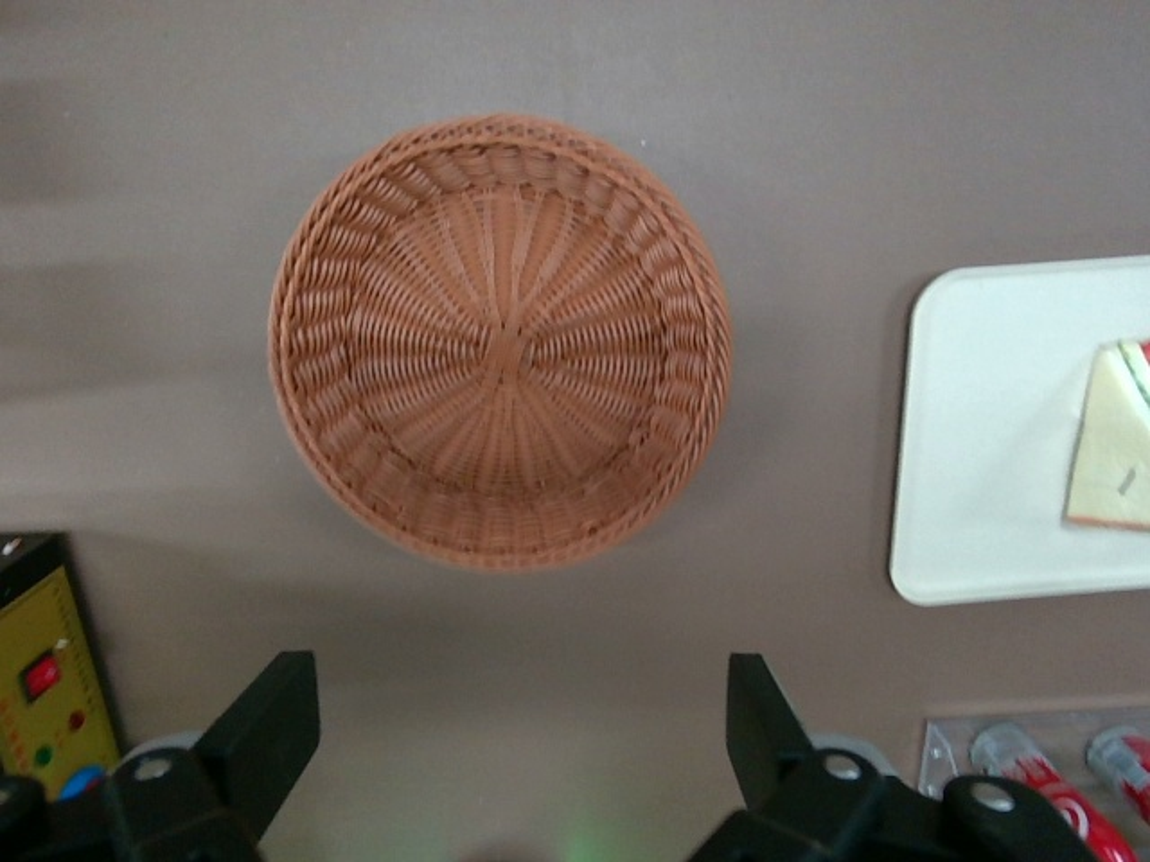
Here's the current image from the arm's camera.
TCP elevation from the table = 35.5 cm
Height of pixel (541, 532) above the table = 3.7 cm
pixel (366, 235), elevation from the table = 2.2 cm
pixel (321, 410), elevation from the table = 3.8 cm
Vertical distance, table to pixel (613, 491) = 3.0 cm
